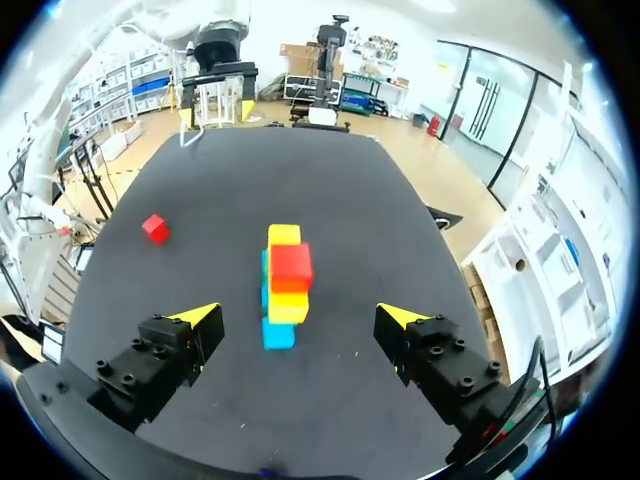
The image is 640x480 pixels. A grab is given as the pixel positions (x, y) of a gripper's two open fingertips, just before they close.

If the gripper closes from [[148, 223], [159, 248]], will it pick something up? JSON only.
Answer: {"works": true}

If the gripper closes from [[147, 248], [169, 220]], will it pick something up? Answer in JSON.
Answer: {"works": true}

